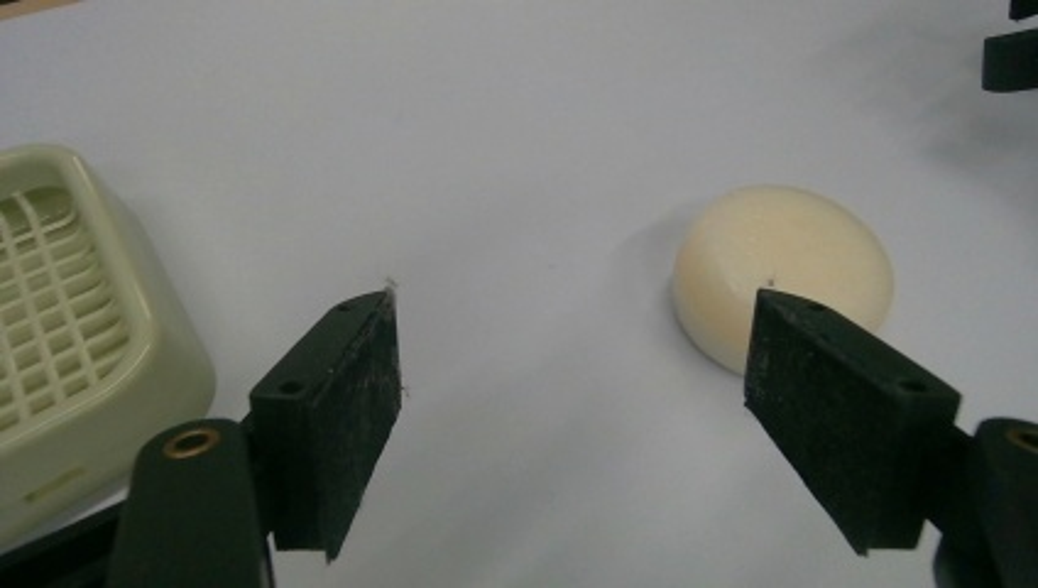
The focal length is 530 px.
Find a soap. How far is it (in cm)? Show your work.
Pixel: (784, 270)
Endpoints: (674, 301), (878, 239)
Size in the image = √((878 − 674)² + (301 − 239)²) = 213 px
Physical size ≈ 6.8 cm
Depth = focal length × physical size ÷ size in the image = 530 × 6.8 ÷ 213 = 16.9 cm
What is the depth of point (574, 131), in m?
0.251
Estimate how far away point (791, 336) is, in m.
0.086
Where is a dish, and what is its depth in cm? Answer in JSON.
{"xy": [74, 331], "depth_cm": 16.2}
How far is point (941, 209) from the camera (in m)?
0.229
